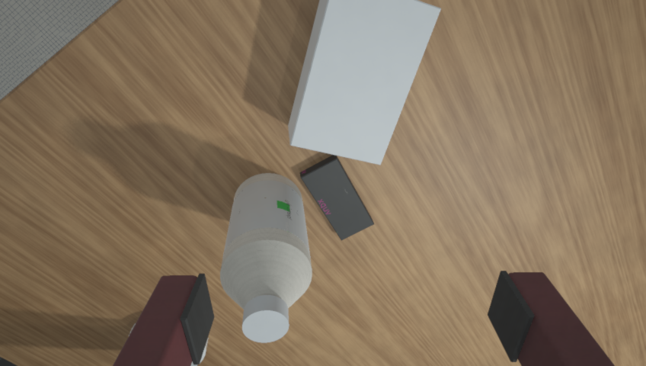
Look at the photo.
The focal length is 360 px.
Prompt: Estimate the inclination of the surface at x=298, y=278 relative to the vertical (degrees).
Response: 35 deg

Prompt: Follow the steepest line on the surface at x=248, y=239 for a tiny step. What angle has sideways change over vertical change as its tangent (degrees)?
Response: 1 deg

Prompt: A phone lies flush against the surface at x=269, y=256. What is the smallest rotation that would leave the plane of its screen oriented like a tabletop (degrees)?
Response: 55 deg

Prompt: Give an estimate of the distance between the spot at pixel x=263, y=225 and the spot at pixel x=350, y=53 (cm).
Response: 14.2 centimeters

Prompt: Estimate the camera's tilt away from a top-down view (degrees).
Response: 29 deg

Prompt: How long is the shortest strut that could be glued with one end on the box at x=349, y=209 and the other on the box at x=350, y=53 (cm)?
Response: 1.6 centimeters

